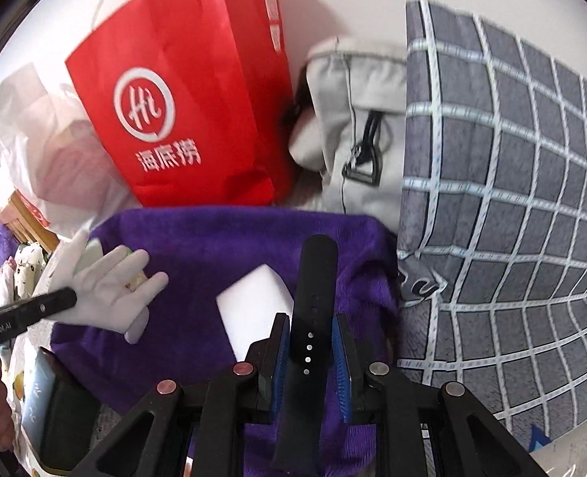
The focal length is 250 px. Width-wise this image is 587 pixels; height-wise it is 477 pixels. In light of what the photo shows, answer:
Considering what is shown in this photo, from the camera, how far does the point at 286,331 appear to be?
4.12 inches

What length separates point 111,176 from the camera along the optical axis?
299 millimetres

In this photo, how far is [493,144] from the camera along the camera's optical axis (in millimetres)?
102

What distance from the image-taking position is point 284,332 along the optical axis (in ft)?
0.330

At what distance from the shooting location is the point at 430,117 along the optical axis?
0.109 metres

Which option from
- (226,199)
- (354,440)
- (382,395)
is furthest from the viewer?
(226,199)

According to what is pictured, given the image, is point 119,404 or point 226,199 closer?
point 119,404

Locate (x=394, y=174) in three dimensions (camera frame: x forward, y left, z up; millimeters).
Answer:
(184, -79, 52)

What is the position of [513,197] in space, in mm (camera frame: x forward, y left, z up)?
(111, -136, 29)

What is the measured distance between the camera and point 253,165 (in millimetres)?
232

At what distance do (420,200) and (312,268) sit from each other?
2.80 inches

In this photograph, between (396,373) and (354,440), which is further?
(354,440)

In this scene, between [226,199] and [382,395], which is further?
[226,199]

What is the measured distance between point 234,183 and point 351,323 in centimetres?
17.8

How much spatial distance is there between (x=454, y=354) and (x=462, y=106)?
0.154 metres

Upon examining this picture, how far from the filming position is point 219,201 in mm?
273

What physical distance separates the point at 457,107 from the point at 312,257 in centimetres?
11.9

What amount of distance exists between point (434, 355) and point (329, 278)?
0.256 feet

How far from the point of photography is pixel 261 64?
0.186m

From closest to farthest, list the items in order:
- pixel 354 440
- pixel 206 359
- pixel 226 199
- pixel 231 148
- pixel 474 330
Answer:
pixel 354 440, pixel 474 330, pixel 206 359, pixel 231 148, pixel 226 199

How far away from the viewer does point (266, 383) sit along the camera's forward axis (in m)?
0.068

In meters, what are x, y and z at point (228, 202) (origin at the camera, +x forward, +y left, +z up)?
(0.272, 0.072, 0.041)

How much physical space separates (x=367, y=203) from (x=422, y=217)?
81 mm
